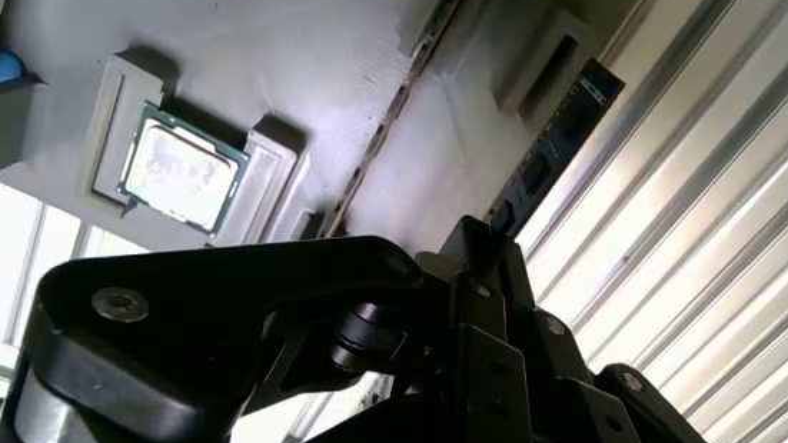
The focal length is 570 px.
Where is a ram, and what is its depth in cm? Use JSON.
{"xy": [557, 135], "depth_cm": 13.8}
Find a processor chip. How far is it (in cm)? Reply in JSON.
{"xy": [179, 170], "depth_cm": 19.7}
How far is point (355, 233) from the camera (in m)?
0.23
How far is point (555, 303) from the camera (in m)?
0.24
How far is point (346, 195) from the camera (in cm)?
21.5
